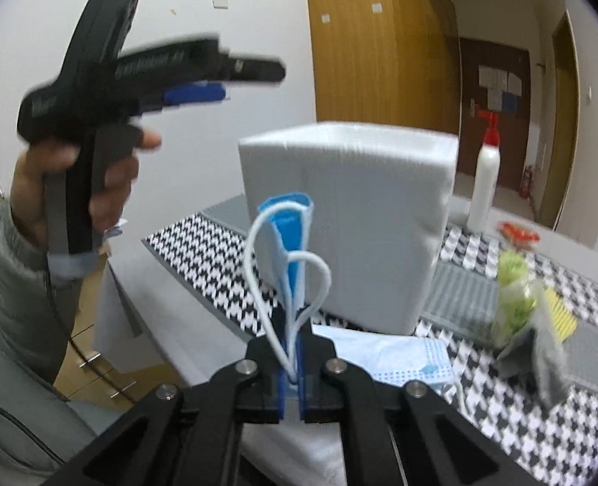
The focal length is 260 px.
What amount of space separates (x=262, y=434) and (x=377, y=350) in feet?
0.339

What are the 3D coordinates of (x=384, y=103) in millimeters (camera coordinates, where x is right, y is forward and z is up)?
(497, 1296, 799)

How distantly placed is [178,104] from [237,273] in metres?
0.210

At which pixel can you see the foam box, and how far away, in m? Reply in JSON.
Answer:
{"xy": [352, 221], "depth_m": 0.188}

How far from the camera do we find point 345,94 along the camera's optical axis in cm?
142.7

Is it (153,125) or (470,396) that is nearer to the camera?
(470,396)

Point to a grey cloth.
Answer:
(541,362)

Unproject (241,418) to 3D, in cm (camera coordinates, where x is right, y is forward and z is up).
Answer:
(-1.7, 6.5, -5.3)

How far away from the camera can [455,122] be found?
2.704m

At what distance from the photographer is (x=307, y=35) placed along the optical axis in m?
1.311

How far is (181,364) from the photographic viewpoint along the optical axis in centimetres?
20.4

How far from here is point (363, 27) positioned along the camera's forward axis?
110.3cm

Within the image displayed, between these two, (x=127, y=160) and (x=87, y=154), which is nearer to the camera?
(x=87, y=154)

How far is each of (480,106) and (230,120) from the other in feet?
11.178

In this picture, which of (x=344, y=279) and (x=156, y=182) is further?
(x=156, y=182)

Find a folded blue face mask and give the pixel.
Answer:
(289, 230)

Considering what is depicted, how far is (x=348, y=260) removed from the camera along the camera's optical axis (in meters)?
0.206

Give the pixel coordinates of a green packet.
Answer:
(512,298)

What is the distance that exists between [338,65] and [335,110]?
0.306 m

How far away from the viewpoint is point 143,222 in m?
1.038

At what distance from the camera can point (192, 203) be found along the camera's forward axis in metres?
1.204
